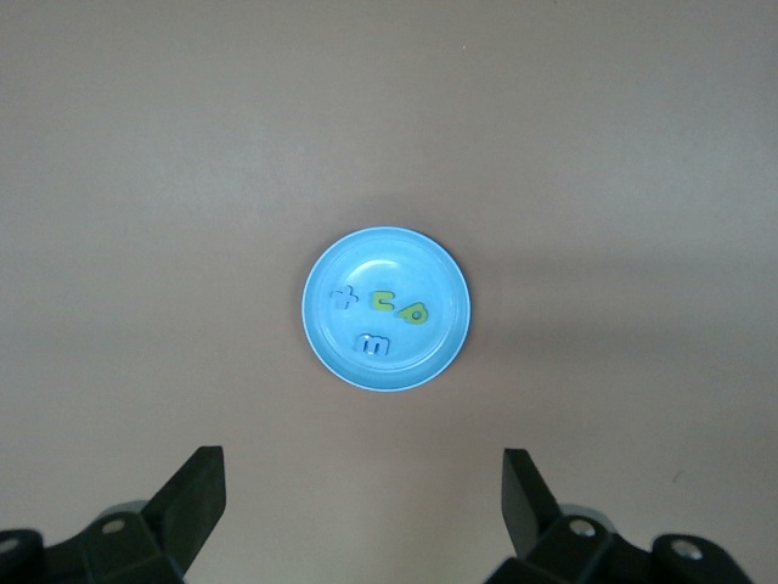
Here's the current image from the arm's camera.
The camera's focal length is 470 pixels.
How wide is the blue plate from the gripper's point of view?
19.9 cm
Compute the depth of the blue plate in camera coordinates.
57.6 cm
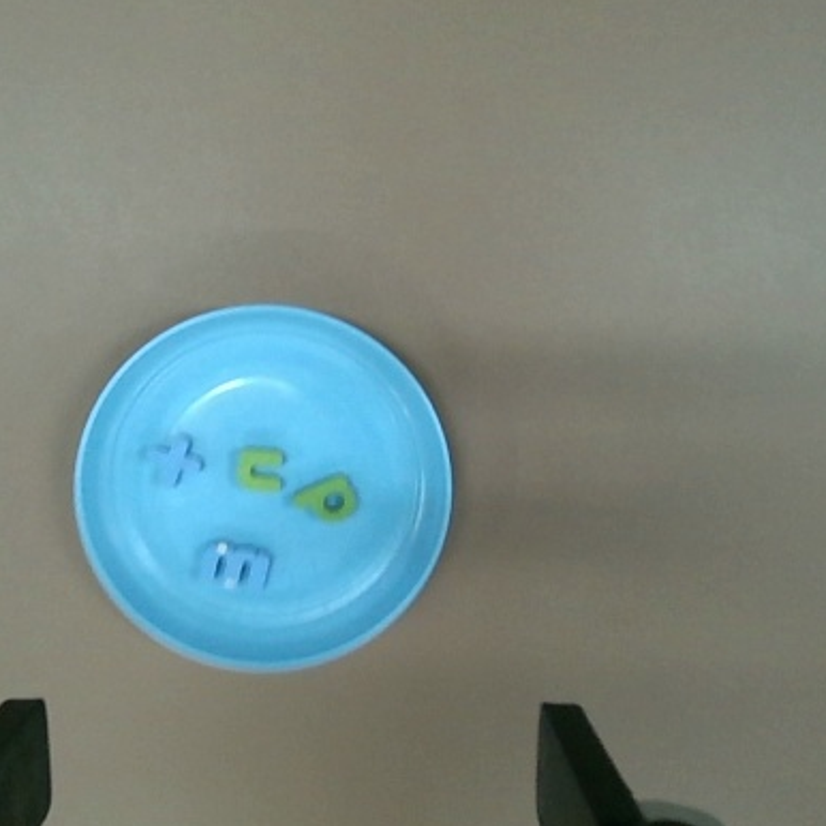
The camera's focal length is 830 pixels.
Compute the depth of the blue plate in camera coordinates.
46.3 cm
